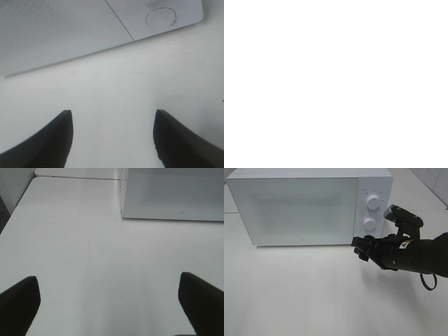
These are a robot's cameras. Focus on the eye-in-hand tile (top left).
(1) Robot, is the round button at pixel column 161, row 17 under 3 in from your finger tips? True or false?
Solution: false
